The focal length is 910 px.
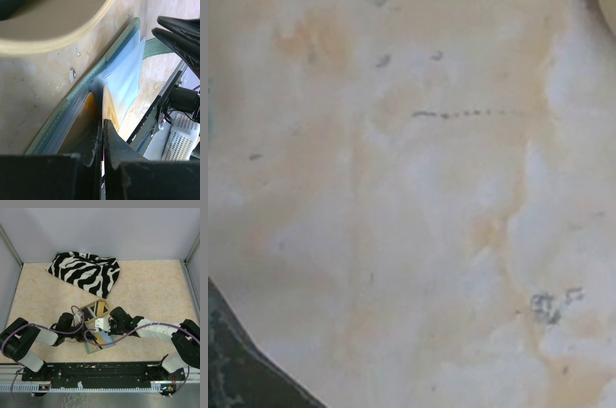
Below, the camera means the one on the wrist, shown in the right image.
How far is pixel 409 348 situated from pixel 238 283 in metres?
0.045

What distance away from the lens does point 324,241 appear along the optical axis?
181 millimetres

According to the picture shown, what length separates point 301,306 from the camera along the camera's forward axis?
184 millimetres

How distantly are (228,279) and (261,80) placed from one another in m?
0.039

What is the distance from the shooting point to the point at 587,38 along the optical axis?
0.199 metres

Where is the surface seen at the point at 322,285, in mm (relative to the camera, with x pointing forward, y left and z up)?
(185, 19, -16)

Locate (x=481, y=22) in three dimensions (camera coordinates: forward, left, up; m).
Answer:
(0.184, -0.012, 0.036)

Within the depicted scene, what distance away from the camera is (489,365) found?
0.216m

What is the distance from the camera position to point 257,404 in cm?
9.0

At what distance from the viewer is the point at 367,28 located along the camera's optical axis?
17.1 centimetres

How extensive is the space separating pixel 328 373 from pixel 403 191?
0.136ft

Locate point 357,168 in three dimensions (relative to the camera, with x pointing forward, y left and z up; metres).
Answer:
(0.180, 0.011, 0.007)

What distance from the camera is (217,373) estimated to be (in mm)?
98

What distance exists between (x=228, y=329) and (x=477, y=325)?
0.342 feet

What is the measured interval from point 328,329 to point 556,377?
6.5cm

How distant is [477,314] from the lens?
20.9 cm

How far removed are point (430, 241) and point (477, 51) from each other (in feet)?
0.131

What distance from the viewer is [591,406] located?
0.781 feet
